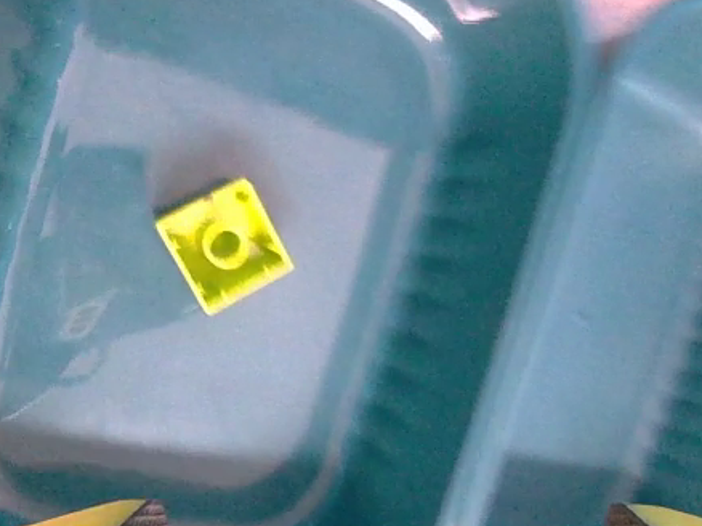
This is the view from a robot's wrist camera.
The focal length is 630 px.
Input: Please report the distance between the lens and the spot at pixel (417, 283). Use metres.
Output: It's about 0.240 m away.
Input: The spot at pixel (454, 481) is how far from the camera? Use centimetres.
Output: The depth is 19.7 cm.
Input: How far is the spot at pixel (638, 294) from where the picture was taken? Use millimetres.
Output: Somewhere near 302 mm.
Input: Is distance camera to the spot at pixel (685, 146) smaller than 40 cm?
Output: Yes
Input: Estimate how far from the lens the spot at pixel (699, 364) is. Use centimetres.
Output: Roughly 30.4 cm.
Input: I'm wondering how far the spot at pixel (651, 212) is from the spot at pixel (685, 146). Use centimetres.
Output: Around 3.6 cm, point to point.
